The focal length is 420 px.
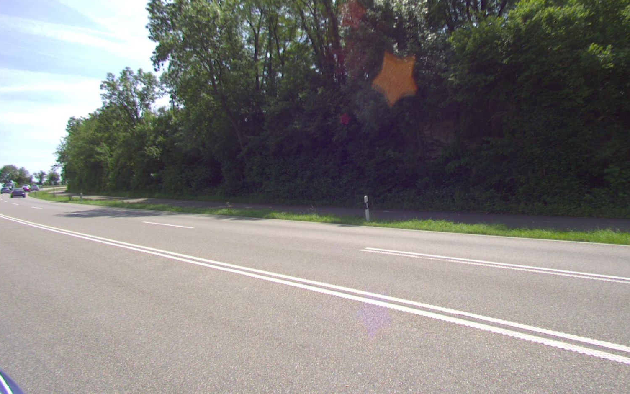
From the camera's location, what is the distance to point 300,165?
29081mm

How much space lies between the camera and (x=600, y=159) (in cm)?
1629

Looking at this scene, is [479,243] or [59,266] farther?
[479,243]

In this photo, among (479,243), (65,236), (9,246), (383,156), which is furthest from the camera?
(383,156)

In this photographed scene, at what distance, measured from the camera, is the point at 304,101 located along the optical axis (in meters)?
27.3

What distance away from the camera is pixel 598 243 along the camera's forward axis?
9467 millimetres

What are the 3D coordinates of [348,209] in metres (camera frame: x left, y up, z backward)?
(-2.00, -0.69, -24.60)

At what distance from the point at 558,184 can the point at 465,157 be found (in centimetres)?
579

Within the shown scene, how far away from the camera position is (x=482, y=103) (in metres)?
20.0

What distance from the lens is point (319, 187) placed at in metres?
27.0

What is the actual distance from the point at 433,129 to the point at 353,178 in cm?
550

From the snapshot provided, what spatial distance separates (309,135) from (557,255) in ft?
67.7

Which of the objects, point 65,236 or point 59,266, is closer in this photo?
point 59,266

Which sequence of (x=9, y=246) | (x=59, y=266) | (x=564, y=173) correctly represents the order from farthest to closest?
(x=564, y=173), (x=9, y=246), (x=59, y=266)

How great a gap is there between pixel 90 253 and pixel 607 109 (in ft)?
61.4

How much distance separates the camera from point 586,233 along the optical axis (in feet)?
38.4

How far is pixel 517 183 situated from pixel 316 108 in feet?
39.4

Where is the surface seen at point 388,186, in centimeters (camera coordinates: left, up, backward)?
(-433, 62, -2425)

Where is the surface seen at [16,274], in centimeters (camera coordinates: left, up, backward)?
(525, -131, -772)

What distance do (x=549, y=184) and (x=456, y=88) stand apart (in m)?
5.72

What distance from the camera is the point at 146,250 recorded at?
10.2 m

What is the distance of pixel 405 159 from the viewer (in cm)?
2263
